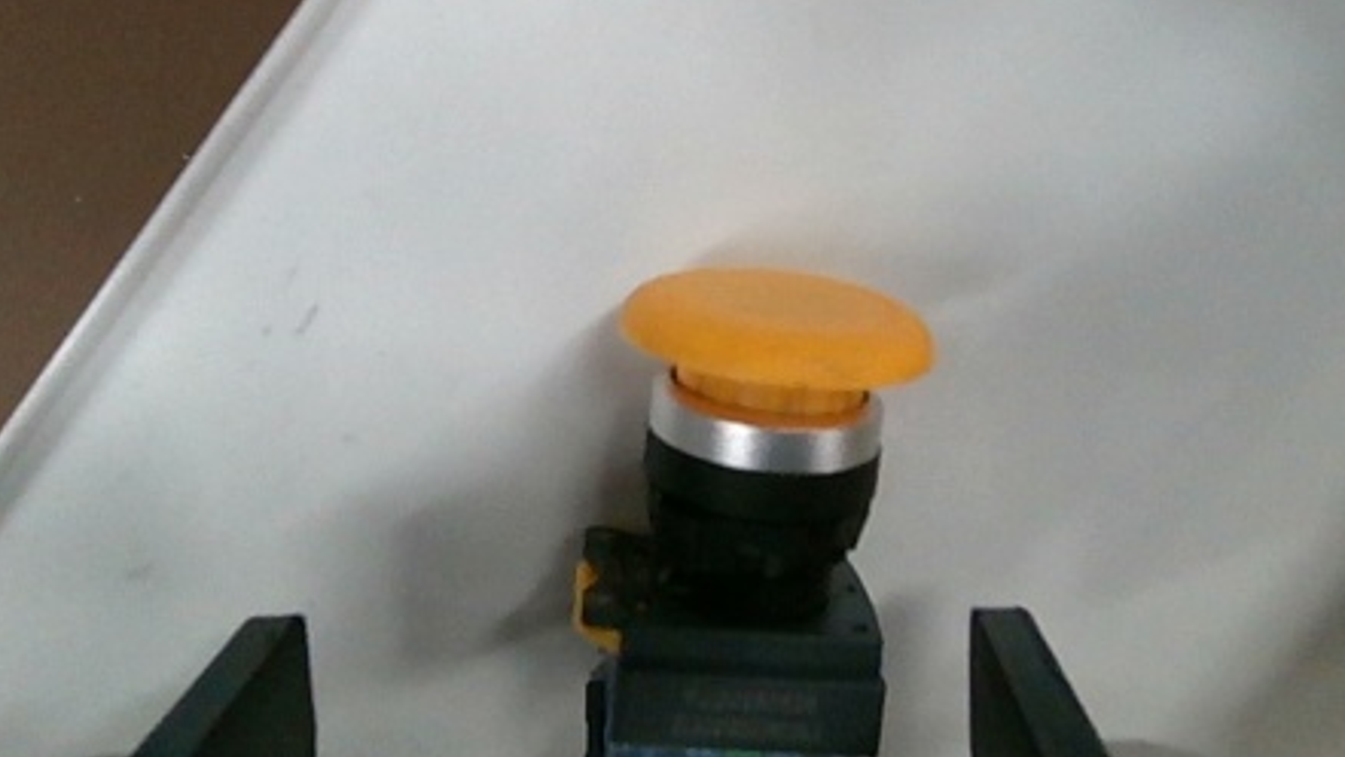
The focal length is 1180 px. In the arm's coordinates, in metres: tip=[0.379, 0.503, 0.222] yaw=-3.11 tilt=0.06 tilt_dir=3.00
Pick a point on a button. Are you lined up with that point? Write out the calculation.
Button: at (754, 596)
Where the gripper would land: (640, 636)
Offset right in the image: about 0.014 m
Offset up in the image: about 0.017 m
Image right, in the arm's axes = (cos(yaw), sin(yaw)) = (cos(-3.11), sin(-3.11)) = (-1.000, -0.032)
Image up, in the arm's axes = (-sin(yaw), cos(yaw)) = (0.032, -1.000)
Move = offset right * image right + offset up * image up = 0.014 * (-1.000, -0.032) + 0.017 * (0.032, -1.000) = (-0.013, -0.017) m
New position = tip + move = (0.379, 0.503) + (-0.013, -0.017) = (0.366, 0.486) m
Distance to move = sqrt((-0.013)^2 + (-0.017)^2) = 0.021 m
Lined up (within 0.02 m)? 0.021 >= 0.02, so no
